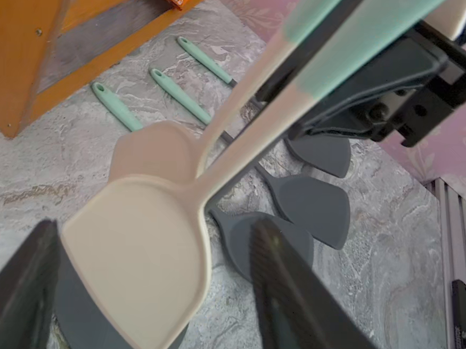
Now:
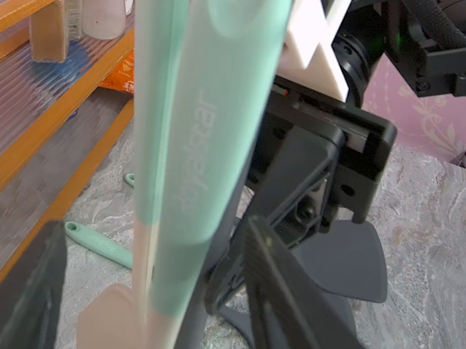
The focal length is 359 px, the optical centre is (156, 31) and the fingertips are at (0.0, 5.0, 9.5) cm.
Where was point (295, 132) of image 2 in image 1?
[409, 42]
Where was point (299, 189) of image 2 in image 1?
[392, 84]
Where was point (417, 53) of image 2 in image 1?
out of view
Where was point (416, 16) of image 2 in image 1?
out of view
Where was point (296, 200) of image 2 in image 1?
[380, 95]
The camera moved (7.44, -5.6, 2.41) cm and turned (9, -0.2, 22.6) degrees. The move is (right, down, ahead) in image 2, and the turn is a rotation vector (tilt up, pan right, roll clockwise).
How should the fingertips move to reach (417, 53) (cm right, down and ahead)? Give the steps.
Match in image 1: out of view, so can't triangulate
Estimated depth ≈ 21.7 cm
Right of the camera = (x − centre x) × depth ÷ focal length = (417 − 156) × 21.7 ÷ 359 = 15.8 cm
Down from the camera = (y − centre y) × depth ÷ focal length = (53 − 31) × 21.7 ÷ 359 = 1.3 cm
From the fingertips = (right, down, depth) − fingertips = (15.8, 1.3, 21.7) − (0.0, 5.0, 9.5) = (15.8, -3.7, 12.2) cm
Would closing now pinch that exact spot? no
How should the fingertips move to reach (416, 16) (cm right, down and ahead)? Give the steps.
Match in image 1: out of view, so can't triangulate
Estimated depth ≈ 21.6 cm
Right of the camera = (x − centre x) × depth ÷ focal length = (416 − 156) × 21.6 ÷ 359 = 15.6 cm
Down from the camera = (y − centre y) × depth ÷ focal length = (16 − 31) × 21.6 ÷ 359 = -0.9 cm
From the fingertips = (right, down, depth) − fingertips = (15.6, -0.9, 21.6) − (0.0, 5.0, 9.5) = (15.6, -5.9, 12.1) cm
Would closing now pinch that exact spot? no
